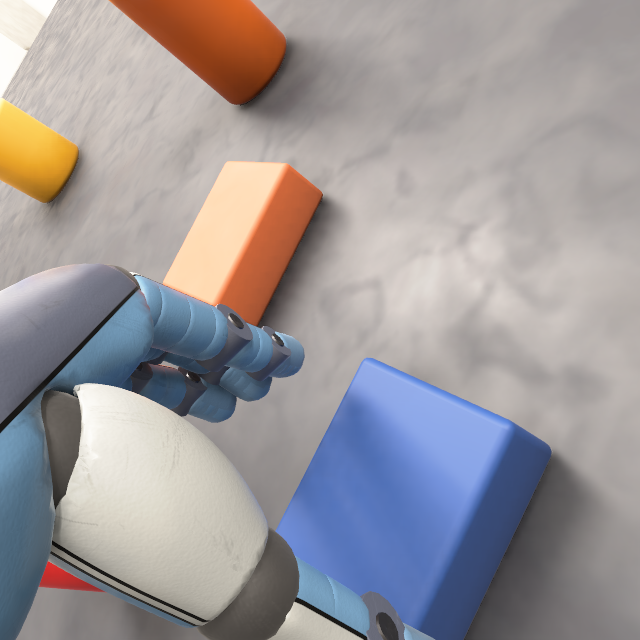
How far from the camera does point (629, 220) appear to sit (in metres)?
0.180

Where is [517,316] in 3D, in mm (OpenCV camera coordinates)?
(67, -1, 193)

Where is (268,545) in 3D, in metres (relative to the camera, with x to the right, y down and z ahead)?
(-0.008, 0.036, 0.091)

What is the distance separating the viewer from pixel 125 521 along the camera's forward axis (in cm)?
7.4

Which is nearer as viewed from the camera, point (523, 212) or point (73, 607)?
point (523, 212)

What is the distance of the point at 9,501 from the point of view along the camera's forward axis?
2.44 inches

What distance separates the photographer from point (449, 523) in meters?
0.148

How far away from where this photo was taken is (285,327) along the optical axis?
0.897 feet

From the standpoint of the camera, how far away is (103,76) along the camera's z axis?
0.702m

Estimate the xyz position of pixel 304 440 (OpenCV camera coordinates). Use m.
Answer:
(-0.006, 0.050, 0.236)

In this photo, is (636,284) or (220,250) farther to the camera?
(220,250)

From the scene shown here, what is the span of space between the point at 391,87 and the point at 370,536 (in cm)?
22.5

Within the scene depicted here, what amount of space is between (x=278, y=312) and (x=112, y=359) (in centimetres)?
18.8

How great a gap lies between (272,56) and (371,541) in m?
0.325

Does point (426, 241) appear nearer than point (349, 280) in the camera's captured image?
Yes

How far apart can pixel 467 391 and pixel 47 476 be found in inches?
5.94

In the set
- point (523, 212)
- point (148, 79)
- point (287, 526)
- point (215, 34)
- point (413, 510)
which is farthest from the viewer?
point (148, 79)

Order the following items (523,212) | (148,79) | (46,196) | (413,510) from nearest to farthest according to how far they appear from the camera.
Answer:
1. (413,510)
2. (523,212)
3. (148,79)
4. (46,196)

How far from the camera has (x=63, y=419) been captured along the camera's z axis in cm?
7.5

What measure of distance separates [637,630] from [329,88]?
0.974ft

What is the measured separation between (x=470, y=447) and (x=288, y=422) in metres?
0.108

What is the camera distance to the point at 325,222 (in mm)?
285

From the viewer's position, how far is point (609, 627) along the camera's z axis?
5.59 inches
